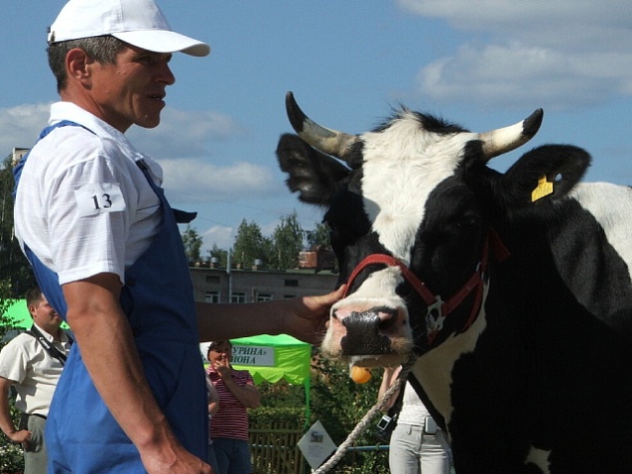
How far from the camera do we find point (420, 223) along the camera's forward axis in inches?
158

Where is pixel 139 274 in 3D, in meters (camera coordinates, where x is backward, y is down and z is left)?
(-2.56, 0.09, 0.42)

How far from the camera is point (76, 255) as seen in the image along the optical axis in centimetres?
240

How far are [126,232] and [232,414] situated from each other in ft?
23.9

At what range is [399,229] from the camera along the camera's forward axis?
396 centimetres

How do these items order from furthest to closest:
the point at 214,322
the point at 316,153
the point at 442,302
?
the point at 316,153
the point at 442,302
the point at 214,322

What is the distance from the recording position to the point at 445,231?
4073 millimetres

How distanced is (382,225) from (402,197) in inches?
6.9

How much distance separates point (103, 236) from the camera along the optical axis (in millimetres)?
2408

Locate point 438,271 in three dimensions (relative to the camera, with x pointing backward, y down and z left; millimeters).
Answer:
(-4005, 128, -455)

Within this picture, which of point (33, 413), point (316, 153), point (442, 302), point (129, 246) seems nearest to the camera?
point (129, 246)

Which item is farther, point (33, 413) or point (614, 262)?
point (33, 413)

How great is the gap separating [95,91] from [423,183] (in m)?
1.78

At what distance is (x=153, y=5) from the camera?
2.71 metres

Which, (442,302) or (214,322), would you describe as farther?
(442,302)

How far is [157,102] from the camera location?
2775 millimetres

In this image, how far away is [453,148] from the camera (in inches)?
174

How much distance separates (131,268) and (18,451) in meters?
11.8

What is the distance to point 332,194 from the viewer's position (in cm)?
466

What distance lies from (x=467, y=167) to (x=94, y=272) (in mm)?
2307

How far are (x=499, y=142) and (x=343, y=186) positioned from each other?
676 mm

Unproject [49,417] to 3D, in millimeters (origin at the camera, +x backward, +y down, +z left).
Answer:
(-2688, 458, 675)

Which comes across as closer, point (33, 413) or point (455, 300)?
point (455, 300)
